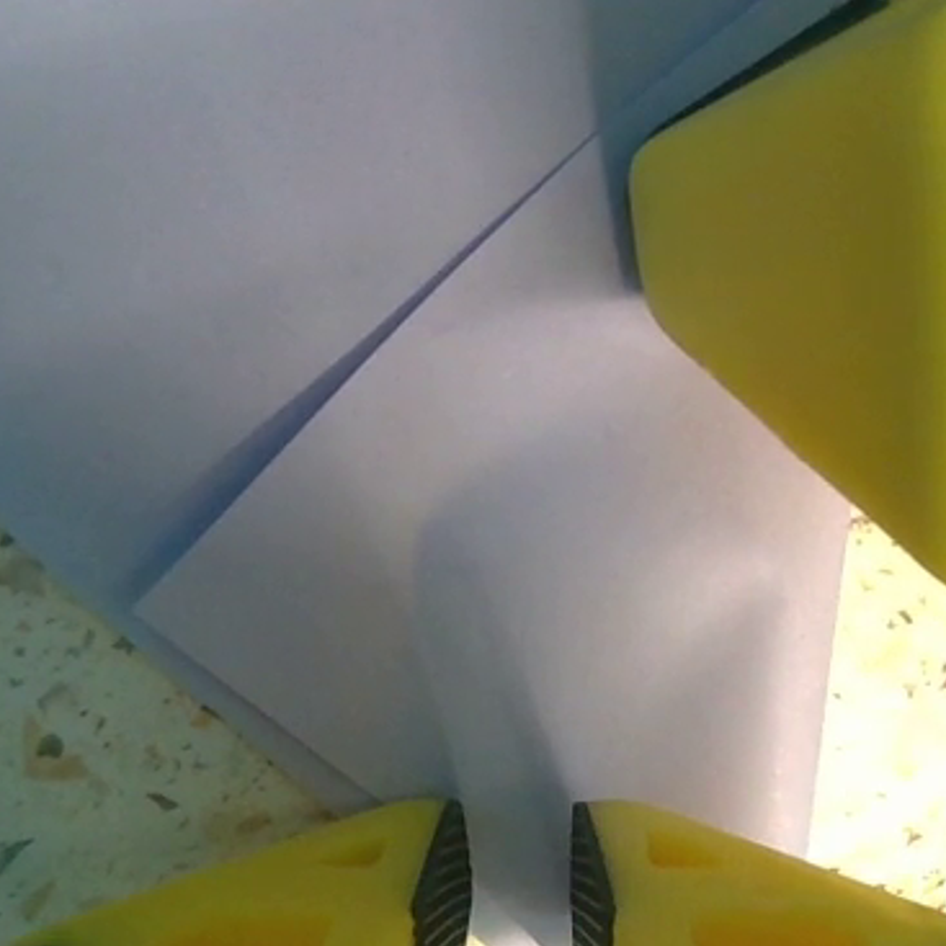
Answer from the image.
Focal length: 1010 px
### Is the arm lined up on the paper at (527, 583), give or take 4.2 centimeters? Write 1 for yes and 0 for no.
1

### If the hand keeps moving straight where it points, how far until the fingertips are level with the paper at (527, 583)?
0.8 centimeters forward.

